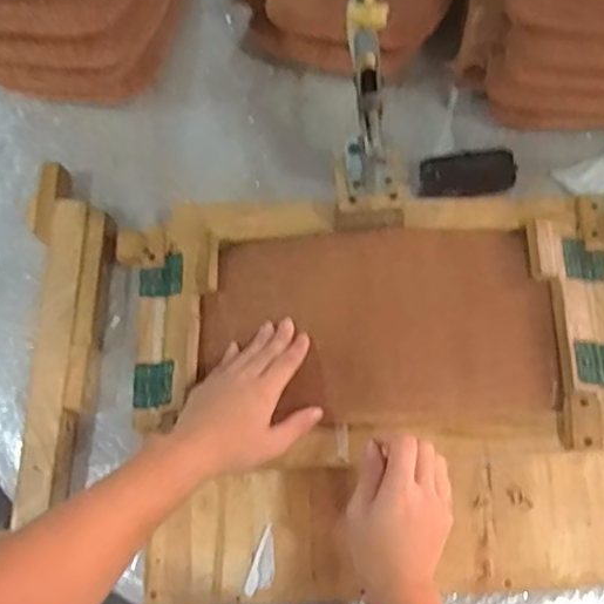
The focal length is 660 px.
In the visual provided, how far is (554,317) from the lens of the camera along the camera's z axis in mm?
665

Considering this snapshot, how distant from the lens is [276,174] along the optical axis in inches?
32.87

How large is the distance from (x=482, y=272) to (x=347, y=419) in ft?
0.678

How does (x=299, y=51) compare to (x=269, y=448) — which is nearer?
(x=269, y=448)

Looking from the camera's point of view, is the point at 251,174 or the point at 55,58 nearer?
the point at 55,58

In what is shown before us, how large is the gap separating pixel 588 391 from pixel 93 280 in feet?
1.800

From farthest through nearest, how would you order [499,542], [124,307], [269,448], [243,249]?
[124,307], [243,249], [499,542], [269,448]

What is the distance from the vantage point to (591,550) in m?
0.637

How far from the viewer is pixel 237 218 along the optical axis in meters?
0.743

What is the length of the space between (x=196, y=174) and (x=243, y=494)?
388 millimetres

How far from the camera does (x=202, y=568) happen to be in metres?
0.671

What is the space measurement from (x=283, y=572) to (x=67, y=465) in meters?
0.262

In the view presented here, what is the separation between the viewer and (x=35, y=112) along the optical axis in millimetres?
868

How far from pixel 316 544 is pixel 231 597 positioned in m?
0.101

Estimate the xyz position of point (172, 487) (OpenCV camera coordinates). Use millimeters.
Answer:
(-100, 146, 520)

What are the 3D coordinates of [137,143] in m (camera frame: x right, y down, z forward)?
(-0.193, -0.186, 0.861)

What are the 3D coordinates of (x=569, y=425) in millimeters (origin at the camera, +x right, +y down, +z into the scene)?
(271, 124, 638)

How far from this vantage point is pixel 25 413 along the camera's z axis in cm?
76.1

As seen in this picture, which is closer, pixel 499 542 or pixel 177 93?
pixel 499 542

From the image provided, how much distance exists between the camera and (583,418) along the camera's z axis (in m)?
0.636

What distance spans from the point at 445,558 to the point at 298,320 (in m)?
0.291

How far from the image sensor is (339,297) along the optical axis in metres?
0.683

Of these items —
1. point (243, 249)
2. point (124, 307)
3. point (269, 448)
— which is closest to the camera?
point (269, 448)
